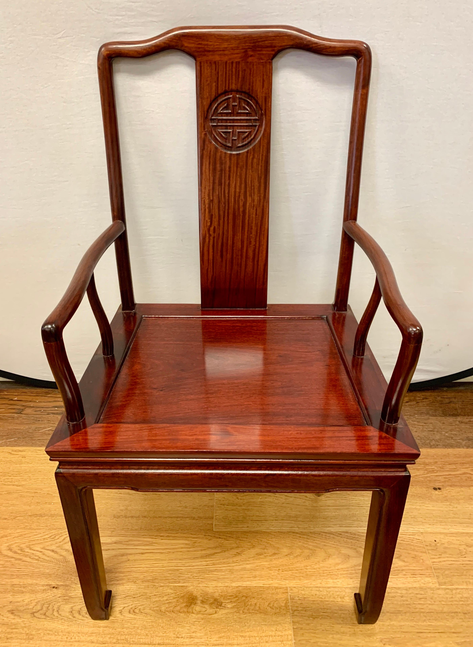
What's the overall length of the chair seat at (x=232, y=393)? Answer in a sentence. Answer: In real life, the chair seat at (x=232, y=393) is about 1.9 feet long.
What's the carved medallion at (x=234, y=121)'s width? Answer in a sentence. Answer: The physical width of the carved medallion at (x=234, y=121) comes out to 0.3 feet.
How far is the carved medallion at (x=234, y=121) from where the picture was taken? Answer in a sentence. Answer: The z-distance from the camera to the carved medallion at (x=234, y=121) is 4.4 feet.
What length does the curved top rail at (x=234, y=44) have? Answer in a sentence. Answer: The estimate for the length of the curved top rail at (x=234, y=44) is 1.4 feet.
